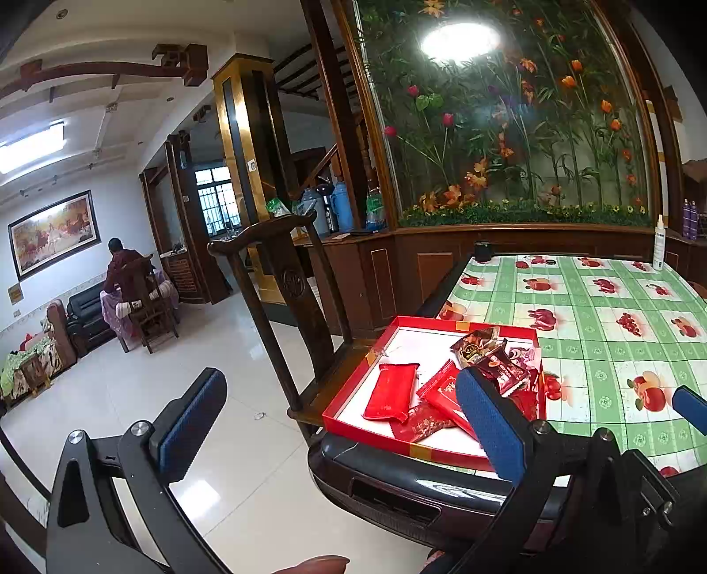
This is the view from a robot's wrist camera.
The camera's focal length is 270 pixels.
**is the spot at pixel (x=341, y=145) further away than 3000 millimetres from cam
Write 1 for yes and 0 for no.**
0

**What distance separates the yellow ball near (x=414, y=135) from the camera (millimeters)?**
I can't find the yellow ball in this picture.

